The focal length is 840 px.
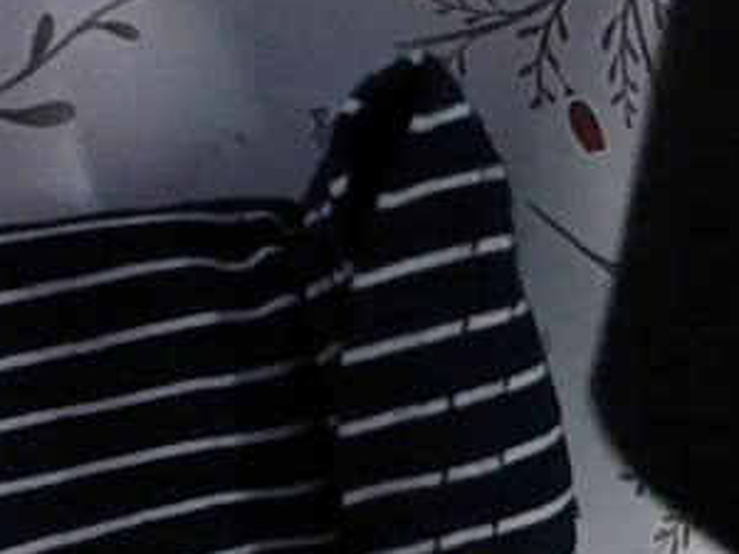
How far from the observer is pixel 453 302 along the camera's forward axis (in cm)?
7.9

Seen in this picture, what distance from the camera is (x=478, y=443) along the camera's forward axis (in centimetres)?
7.9

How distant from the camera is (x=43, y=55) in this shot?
9.7cm

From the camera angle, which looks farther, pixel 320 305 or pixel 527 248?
pixel 527 248

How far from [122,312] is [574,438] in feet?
0.21

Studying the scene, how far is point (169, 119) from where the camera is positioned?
0.335 feet

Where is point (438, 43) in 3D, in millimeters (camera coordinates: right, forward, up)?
(10, 118, 34)

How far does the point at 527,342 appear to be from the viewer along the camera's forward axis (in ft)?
0.26

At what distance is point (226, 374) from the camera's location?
0.302 ft

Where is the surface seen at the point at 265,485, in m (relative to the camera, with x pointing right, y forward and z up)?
(-0.012, 0.091, -0.023)

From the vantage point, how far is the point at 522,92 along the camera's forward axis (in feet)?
0.40

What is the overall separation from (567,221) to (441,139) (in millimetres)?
46

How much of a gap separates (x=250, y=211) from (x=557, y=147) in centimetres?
4.8

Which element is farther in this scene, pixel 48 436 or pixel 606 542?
pixel 606 542

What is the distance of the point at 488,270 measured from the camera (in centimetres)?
8.0

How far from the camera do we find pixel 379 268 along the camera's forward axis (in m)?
0.08

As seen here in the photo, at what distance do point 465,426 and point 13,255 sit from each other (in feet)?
0.17

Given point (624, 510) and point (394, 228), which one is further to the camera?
point (624, 510)

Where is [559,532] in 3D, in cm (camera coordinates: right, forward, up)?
(1.8, 8.0, -2.6)
